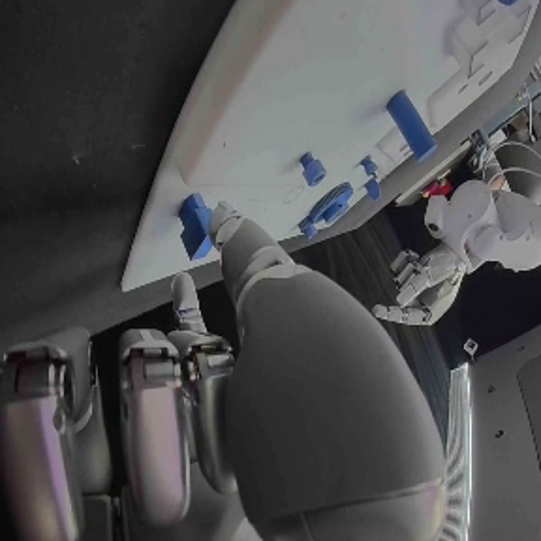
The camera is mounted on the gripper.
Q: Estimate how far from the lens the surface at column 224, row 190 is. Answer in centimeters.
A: 15.4
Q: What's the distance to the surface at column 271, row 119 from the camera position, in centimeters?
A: 10.4
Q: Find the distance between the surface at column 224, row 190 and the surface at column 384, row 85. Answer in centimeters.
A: 10.9
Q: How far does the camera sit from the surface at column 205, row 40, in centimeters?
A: 7.9
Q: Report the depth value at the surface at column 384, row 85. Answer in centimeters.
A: 12.9
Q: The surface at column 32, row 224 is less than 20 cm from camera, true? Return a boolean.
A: True
